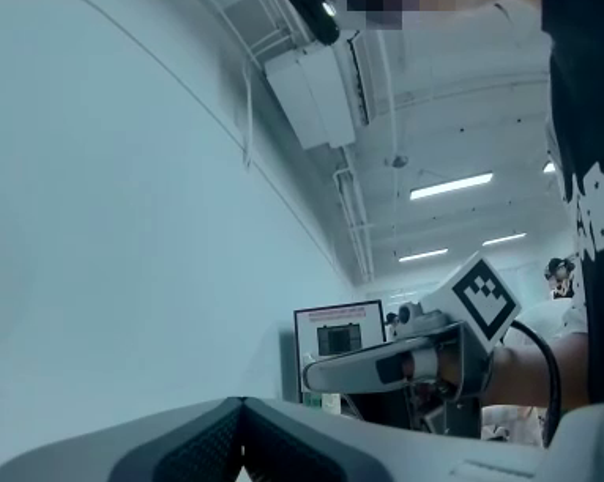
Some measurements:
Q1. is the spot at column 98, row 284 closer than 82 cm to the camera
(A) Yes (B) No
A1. (A)

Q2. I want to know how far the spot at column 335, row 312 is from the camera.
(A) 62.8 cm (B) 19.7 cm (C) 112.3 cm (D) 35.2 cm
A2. (C)

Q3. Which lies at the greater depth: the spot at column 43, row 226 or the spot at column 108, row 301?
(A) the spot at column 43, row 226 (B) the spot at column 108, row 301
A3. (B)

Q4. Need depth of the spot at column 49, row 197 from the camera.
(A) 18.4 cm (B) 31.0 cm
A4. (B)

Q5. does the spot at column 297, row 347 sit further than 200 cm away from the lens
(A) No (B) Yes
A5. (A)

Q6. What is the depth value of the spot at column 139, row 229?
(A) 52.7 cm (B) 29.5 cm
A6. (A)

